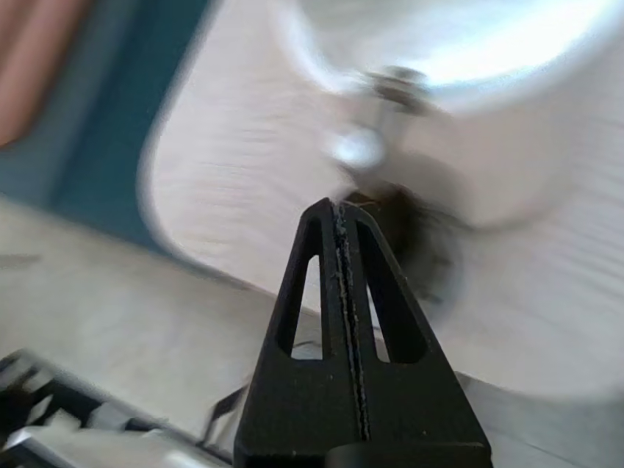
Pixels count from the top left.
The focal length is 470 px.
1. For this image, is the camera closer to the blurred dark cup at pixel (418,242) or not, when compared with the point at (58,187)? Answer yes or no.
Yes
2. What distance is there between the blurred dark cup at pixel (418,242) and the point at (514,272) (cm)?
Looks like 9.0 cm.
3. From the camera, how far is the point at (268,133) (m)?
Close to 0.588 m.
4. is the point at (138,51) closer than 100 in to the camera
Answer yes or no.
Yes
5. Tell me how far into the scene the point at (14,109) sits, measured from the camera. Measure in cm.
Looks like 100.6 cm.
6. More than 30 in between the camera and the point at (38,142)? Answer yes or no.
Yes
